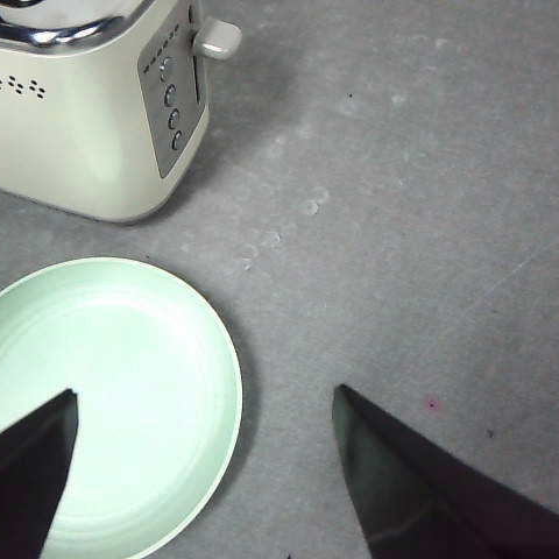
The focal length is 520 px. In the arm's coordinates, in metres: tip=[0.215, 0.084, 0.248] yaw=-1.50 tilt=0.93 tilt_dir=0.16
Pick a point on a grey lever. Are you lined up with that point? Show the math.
Grey lever: pixel (217, 40)
Going straight down, the gripper lands at: (243, 526)
Gap right in the picture ≈ -0.004 m
Gap up in the picture ≈ 0.267 m
Picture right, in the arm's axes = (cos(yaw), sin(yaw)) = (cos(-1.50), sin(-1.50)) = (0.071, -0.997)
Picture up, in the arm's axes = (-sin(yaw), cos(yaw)) = (0.997, 0.071)
Move = gap right × picture right + gap up × picture up = -0.004 × (0.071, -0.997) + 0.267 × (0.997, 0.071) = (0.266, 0.023) m
Goal = tip + move = (0.215, 0.084) + (0.266, 0.023) = (0.481, 0.107) m
Distance to move = √(0.266² + 0.023²) = 0.267 m
Lined up (within 0.02 m)? 0.267 ≥ 0.02, so no
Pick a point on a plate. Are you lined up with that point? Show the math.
Plate: pixel (114, 331)
Going straight down, the gripper lands at: (243, 526)
Gap right in the picture ≈ -0.089 m
Gap up in the picture ≈ 0.127 m
Picture right, in the arm's axes = (cos(yaw), sin(yaw)) = (cos(-1.50), sin(-1.50)) = (0.071, -0.997)
Picture up, in the arm's axes = (-sin(yaw), cos(yaw)) = (0.997, 0.071)
Move = gap right × picture right + gap up × picture up = -0.089 × (0.071, -0.997) + 0.127 × (0.997, 0.071) = (0.120, 0.098) m
Goal = tip + move = (0.215, 0.084) + (0.120, 0.098) = (0.335, 0.182) m
Distance to move = √(0.120² + 0.098²) = 0.155 m
Lined up (within 0.02 m)? 0.155 ≥ 0.02, so no
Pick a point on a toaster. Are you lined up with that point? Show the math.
Toaster: pixel (68, 104)
Going straight down, the gripper lands at: (243, 526)
Gap right in the picture ≈ -0.087 m
Gap up in the picture ≈ 0.199 m
Picture right, in the arm's axes = (cos(yaw), sin(yaw)) = (cos(-1.50), sin(-1.50)) = (0.071, -0.997)
Picture up, in the arm's axes = (-sin(yaw), cos(yaw)) = (0.997, 0.071)
Move = gap right × picture right + gap up × picture up = -0.087 × (0.071, -0.997) + 0.199 × (0.997, 0.071) = (0.192, 0.101) m
Goal = tip + move = (0.215, 0.084) + (0.192, 0.101) = (0.407, 0.185) m
Distance to move = √(0.192² + 0.101²) = 0.217 m
Lined up (within 0.02 m)? 0.217 ≥ 0.02, so no
